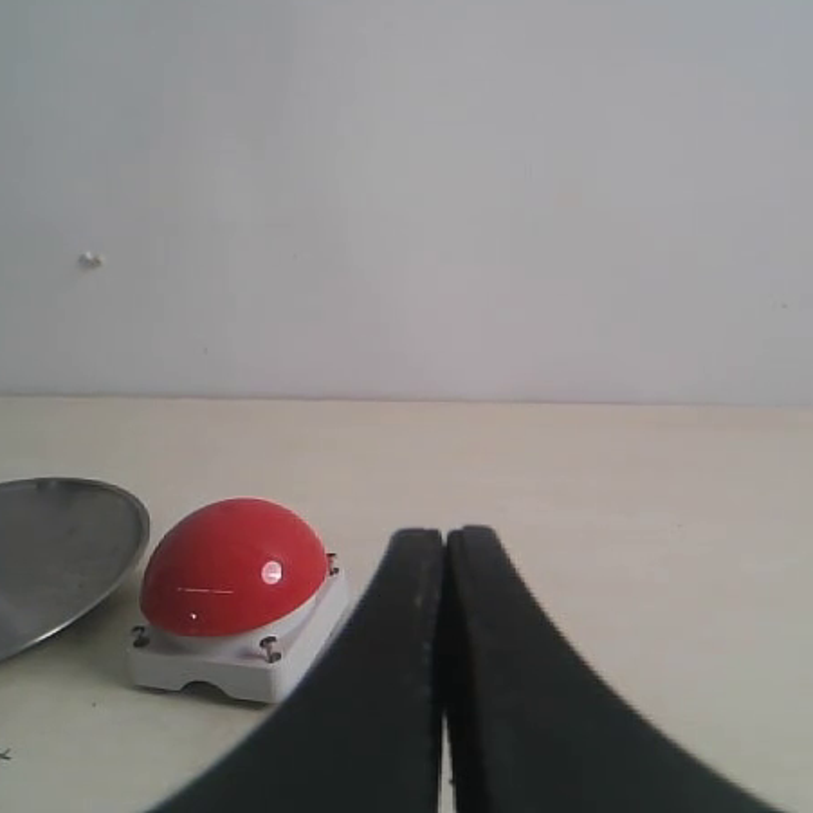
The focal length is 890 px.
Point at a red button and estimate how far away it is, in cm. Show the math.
Pixel: (240, 561)
Endpoints: (141, 596), (317, 538)
Apparent size = sqrt((317 - 141)**2 + (596 - 538)**2) = 185 px
Real size ~ 8.8 cm
Distance from the camera = focal length * real size / apparent size = 890 * 8.8 / 185 = 42.3 cm
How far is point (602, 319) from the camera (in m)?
0.684
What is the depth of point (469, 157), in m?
0.653
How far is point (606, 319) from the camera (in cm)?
68.4
